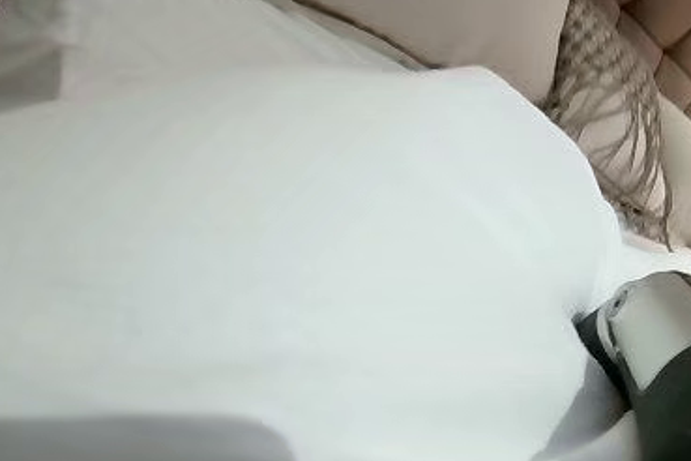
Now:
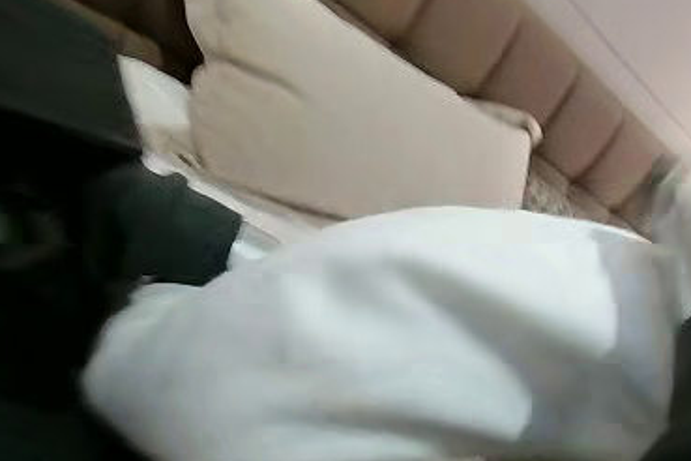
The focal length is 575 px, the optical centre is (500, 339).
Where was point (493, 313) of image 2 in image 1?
moved
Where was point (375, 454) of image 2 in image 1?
moved
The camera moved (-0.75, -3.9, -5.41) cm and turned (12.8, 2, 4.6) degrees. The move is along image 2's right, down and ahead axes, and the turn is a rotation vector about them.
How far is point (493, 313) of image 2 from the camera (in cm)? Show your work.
In image 1: it moved, so can't triangulate
Estimated depth ≈ 8.1 cm
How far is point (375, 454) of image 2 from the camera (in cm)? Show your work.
In image 1: it moved, so can't triangulate
Estimated depth ≈ 8.0 cm
